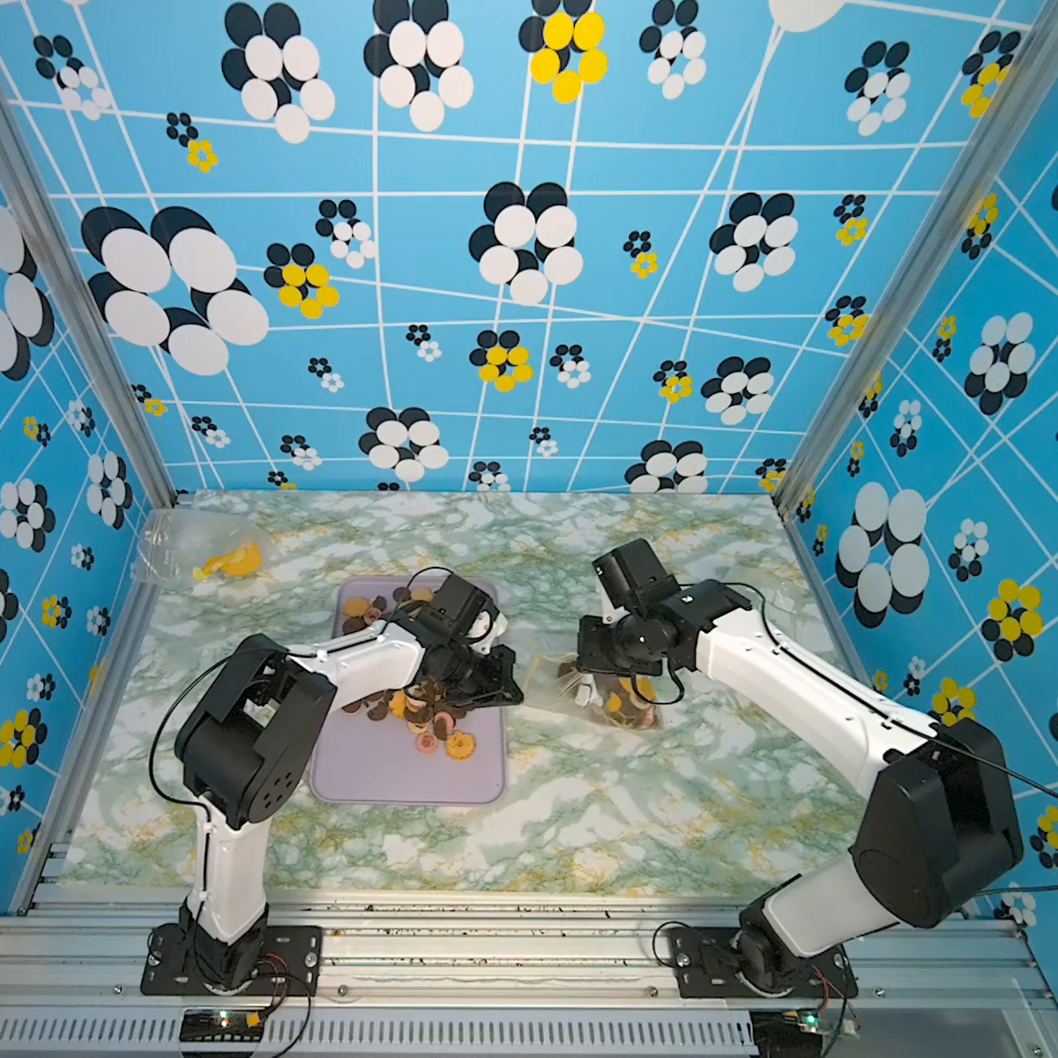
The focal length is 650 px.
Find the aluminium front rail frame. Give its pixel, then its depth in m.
(424, 974), 0.748 m
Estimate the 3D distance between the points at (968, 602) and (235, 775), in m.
0.93
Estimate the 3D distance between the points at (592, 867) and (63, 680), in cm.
78.6
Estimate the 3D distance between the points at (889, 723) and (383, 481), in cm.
92.3
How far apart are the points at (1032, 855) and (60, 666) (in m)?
1.26
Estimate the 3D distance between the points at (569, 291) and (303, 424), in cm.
49.7
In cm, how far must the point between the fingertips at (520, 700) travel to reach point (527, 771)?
9.7
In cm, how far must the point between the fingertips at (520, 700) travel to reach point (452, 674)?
15.5
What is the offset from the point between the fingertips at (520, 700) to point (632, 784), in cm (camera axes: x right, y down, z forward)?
15.2, 11.1, -1.9
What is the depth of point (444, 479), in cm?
123.8
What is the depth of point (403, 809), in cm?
86.7
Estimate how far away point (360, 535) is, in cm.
117.4
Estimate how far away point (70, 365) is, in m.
0.97
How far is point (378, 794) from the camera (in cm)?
86.6
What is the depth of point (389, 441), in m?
1.18
